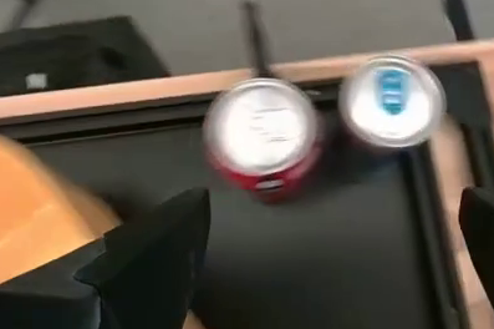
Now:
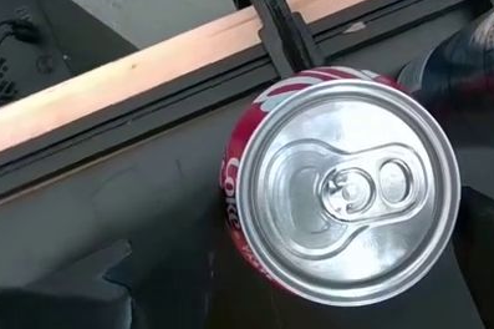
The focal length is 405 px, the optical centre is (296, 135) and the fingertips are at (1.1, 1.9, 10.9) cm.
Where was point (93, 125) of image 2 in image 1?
[139, 107]
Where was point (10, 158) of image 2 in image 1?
[79, 114]
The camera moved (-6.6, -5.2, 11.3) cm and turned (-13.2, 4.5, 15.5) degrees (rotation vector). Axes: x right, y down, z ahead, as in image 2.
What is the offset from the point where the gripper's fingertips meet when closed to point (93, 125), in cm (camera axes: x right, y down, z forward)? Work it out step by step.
In image 1: (139, 107)
Lens distortion: small
Corrected for the turn = (139, 107) rotated by (13.2, -4.5, -15.5) degrees = (81, 60)
Parallax in y = 60 − 125 = -65 px
Pixels from centre = 60 − 135 = -75 px
Depth = (focal length × move down − pixels from centre × move ahead) / parallax = (405 × (-5.2) − (-75) × 11.3) / (-65) = (-2106 − (-847.5)) / (-65) = -1258.5 / (-65) = 19.4 cm
Right of the camera = (x − centre x) × depth / focal length = (93 − 296) × 19.4 / 405 = -9.7 cm
Down from the camera = (y − centre y) × depth / focal length = (125 − 135) × 19.4 / 405 = -0.5 cm
Offset = (right, down, depth) − fingertips = (-9.7, -0.5, 19.4) − (1.1, 1.9, 10.9) = (-10.8, -2.4, 8.5) cm
Between the fingers? no
